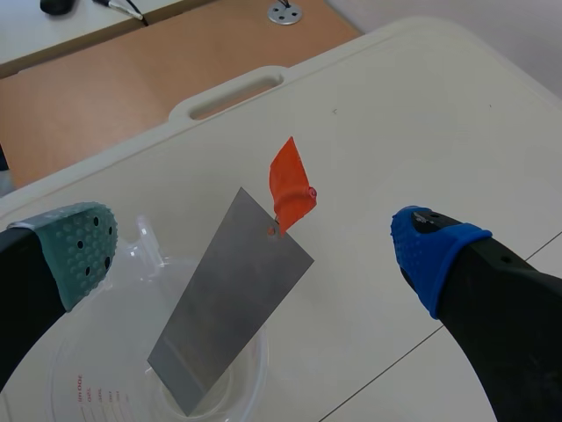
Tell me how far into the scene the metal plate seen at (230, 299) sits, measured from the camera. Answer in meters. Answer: 0.163
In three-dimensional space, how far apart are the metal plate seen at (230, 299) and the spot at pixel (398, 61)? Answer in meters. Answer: 0.323
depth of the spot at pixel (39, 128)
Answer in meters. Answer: 0.604
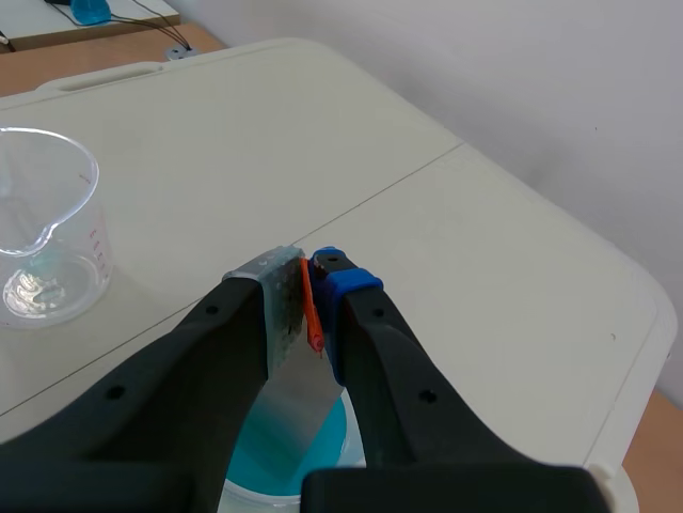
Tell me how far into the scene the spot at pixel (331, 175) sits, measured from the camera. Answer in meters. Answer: 0.407
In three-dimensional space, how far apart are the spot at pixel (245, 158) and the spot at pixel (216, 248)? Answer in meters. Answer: 0.110
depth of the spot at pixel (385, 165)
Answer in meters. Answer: 0.438
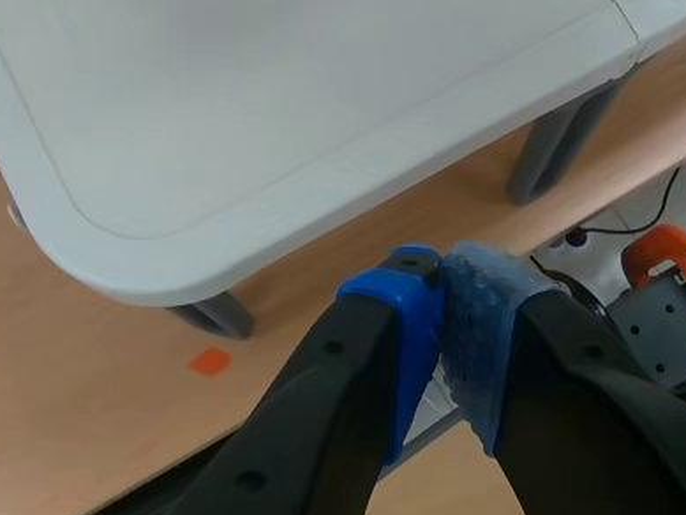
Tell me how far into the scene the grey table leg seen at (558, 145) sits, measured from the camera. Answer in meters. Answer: 0.420
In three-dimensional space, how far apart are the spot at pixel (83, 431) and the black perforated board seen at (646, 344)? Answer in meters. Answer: 0.398
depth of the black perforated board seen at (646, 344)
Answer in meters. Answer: 0.463
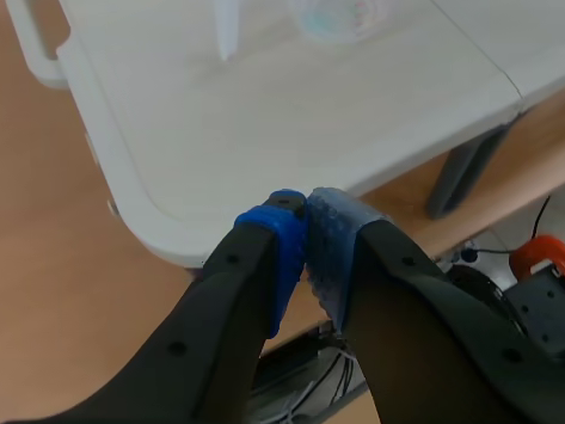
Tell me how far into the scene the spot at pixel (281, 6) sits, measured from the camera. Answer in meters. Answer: 0.364
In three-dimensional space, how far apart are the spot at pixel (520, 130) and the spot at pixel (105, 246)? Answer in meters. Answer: 0.500
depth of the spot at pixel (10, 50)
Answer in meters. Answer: 0.676
